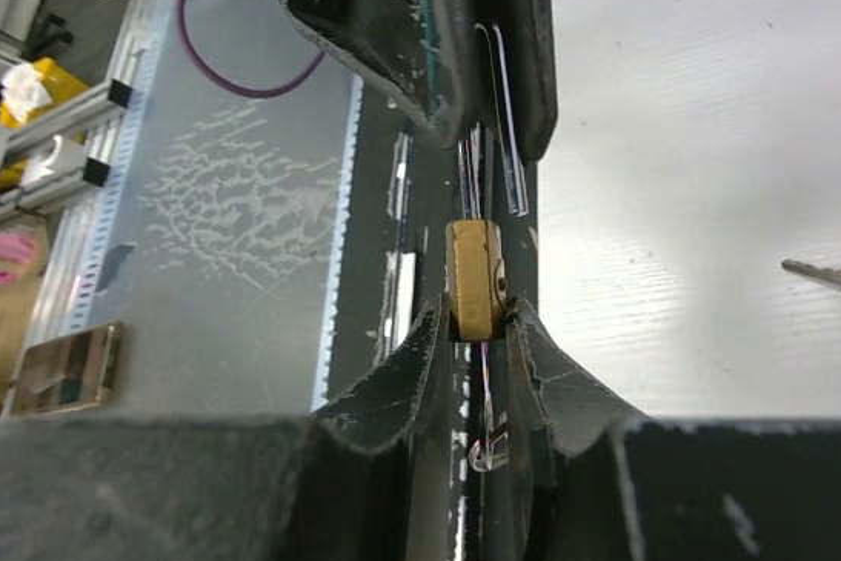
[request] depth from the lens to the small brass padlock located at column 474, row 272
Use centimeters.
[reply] Around 12.7 cm.
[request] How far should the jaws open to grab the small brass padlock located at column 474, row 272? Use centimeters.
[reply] Around 1.2 cm.
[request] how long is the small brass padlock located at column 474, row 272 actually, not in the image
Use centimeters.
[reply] Around 2.7 cm.
